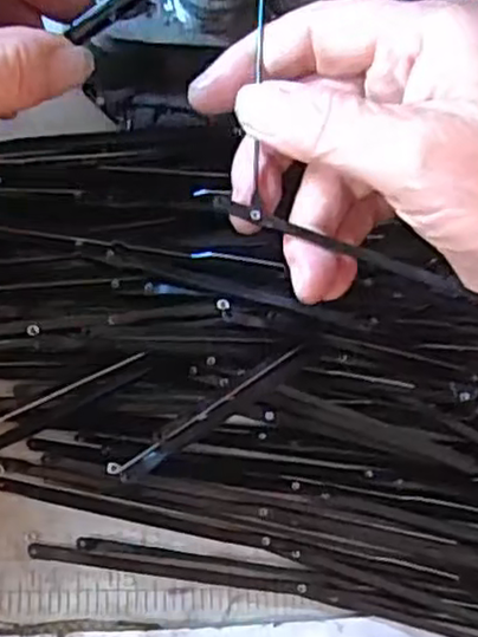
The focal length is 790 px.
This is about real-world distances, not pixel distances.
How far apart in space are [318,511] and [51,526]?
0.299 ft

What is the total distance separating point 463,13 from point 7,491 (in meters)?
0.191

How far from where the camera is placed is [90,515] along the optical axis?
0.833 feet

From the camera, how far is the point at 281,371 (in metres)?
0.262

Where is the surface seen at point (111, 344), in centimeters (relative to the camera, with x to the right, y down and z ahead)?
(-4.2, 0.9, 25.6)

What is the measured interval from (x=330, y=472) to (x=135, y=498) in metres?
0.068

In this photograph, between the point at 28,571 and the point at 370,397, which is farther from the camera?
the point at 370,397

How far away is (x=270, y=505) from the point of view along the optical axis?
0.871 feet

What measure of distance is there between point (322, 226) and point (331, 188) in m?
0.011

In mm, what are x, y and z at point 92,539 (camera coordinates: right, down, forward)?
(-48, 73, 251)

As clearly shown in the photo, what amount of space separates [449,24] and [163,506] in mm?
164

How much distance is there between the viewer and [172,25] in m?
0.277

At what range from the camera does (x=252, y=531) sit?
26.2 cm

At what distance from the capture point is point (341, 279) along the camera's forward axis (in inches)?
9.79

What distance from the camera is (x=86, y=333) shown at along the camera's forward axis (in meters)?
0.253

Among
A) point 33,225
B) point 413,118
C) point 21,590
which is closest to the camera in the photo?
point 413,118

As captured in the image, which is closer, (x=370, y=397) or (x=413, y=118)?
(x=413, y=118)

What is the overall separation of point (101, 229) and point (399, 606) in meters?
0.164

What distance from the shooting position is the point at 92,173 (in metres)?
0.279

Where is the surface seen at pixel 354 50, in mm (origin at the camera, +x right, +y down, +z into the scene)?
(31, -74, 236)

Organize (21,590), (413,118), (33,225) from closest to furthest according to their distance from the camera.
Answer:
(413,118) < (21,590) < (33,225)

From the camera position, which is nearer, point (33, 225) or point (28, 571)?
point (28, 571)

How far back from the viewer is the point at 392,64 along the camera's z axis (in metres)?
0.230
